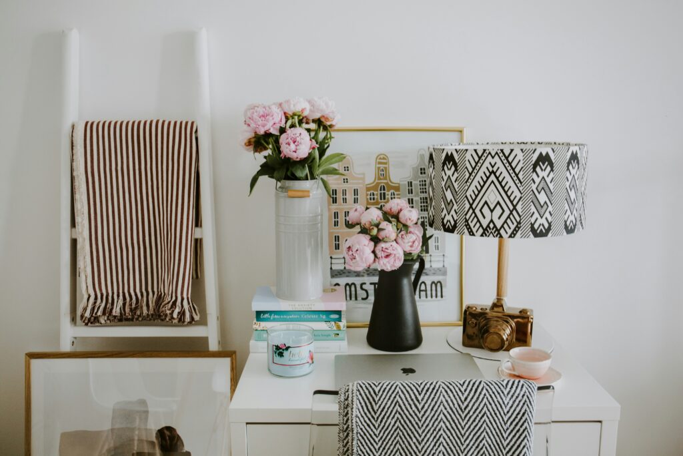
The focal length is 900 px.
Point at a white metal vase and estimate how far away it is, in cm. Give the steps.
Pixel: (299, 239)
Endpoints: (299, 180), (299, 300)
Apparent span = 300 - 180 = 120 px
True span ≈ 26.5 cm
Depth = focal length × true span / apparent span = 900 × 26.5 / 120 = 198.8 cm
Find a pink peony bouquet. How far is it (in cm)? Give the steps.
Pixel: (293, 139)
Endpoints: (245, 129), (345, 155)
Apparent span = √((345 - 245)² + (155 - 129)²) = 103 px
True span ≈ 22.3 cm
Depth = focal length × true span / apparent span = 900 × 22.3 / 103 = 194.9 cm
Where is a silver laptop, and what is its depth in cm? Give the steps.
Pixel: (404, 368)
Endpoints: (335, 369), (478, 366)
Apparent span = √((478 - 335)² + (369 - 366)²) = 143 px
True span ≈ 30.5 cm
Depth = focal length × true span / apparent span = 900 × 30.5 / 143 = 192.0 cm
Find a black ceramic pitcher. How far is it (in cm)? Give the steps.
Pixel: (396, 310)
Endpoints: (389, 350), (405, 260)
Apparent span = √((405 - 389)² + (350 - 260)²) = 91 px
True span ≈ 20.4 cm
Depth = focal length × true span / apparent span = 900 × 20.4 / 91 = 201.8 cm
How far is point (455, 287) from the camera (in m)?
2.197
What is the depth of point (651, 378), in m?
2.271
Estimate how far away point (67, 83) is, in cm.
208.1
